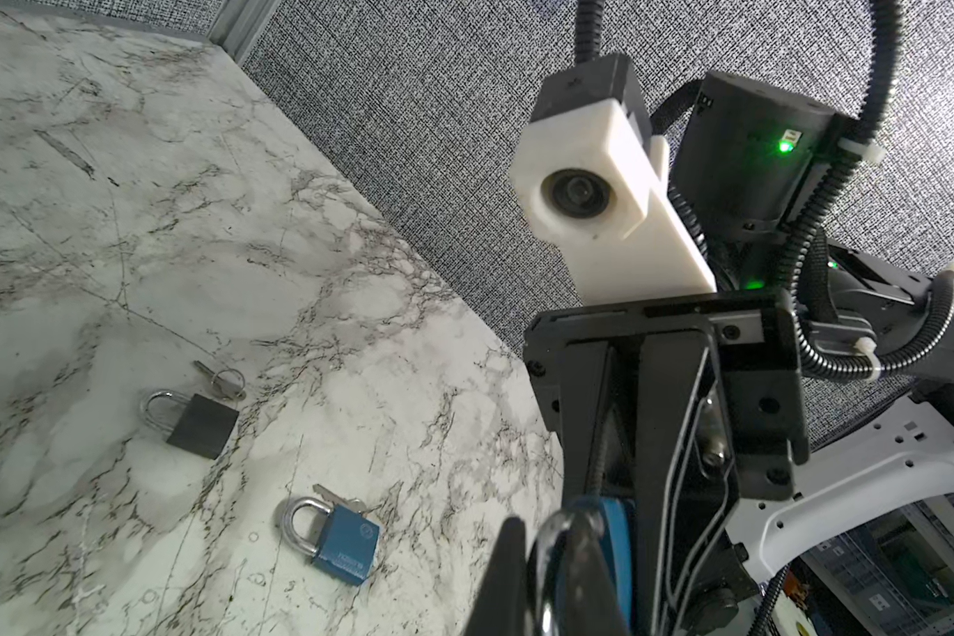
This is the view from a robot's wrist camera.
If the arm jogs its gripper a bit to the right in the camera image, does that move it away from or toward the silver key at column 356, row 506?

Away from

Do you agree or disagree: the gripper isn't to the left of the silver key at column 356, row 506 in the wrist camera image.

Agree

